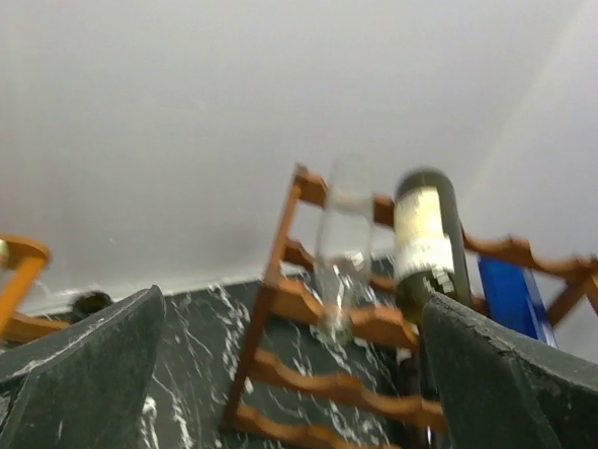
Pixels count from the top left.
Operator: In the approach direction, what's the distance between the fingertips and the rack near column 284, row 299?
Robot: 13.6 centimetres
